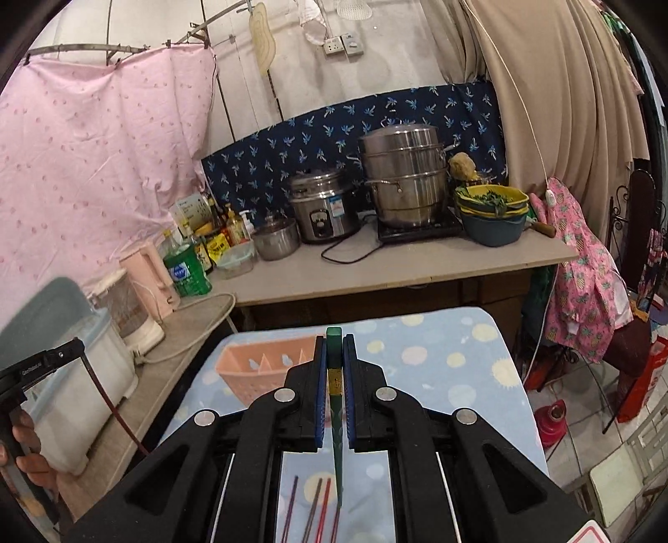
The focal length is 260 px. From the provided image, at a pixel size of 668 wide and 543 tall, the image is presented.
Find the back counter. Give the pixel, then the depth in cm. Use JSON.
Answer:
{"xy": [397, 267], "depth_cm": 69.5}

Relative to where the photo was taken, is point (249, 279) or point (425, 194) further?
point (249, 279)

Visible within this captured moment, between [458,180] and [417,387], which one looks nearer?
[417,387]

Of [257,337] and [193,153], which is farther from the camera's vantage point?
[193,153]

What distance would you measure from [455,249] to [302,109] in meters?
0.944

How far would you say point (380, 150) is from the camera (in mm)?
693

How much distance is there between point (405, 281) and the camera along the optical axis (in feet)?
2.085

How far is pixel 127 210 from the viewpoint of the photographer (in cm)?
69.7

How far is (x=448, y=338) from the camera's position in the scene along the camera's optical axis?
18.34 inches

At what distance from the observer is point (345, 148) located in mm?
1010

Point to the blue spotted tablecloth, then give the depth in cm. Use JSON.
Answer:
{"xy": [451, 368], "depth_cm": 40.1}

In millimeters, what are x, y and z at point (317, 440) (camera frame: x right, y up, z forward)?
(-5, -43, 61)

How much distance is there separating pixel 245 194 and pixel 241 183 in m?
0.058

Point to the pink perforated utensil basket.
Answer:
(267,368)

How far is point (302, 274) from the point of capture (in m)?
0.797

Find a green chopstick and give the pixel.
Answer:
(336,422)

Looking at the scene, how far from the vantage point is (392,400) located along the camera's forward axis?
68 mm

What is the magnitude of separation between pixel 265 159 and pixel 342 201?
19.12 inches

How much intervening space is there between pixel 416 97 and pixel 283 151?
637mm

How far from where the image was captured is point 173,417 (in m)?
0.437

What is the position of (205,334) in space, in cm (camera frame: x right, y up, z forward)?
(-31.9, -13.1, 56.9)
